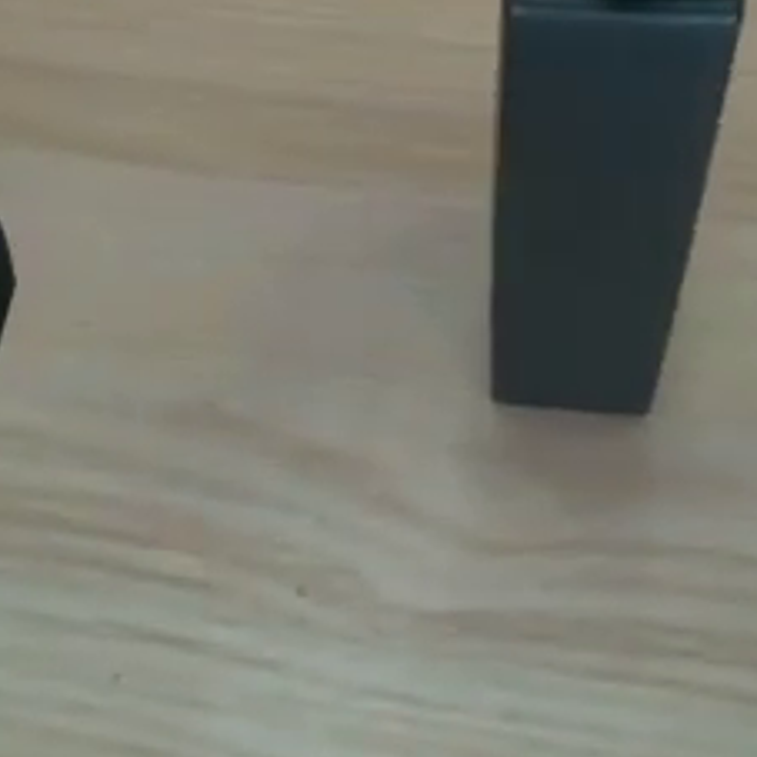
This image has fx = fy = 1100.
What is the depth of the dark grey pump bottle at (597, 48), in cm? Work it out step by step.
True size: about 3.3 cm
Opposite edges: (500, 42), (730, 58)
Size in the image = sqrt((730 - 500)^2 + (58 - 42)^2) = 231 px
Distance = focal length * true size / size in the image = 1100 * 3.3 / 231 = 15.7 cm
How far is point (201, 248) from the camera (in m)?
0.269
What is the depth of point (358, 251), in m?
0.266
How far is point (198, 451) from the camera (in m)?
0.232
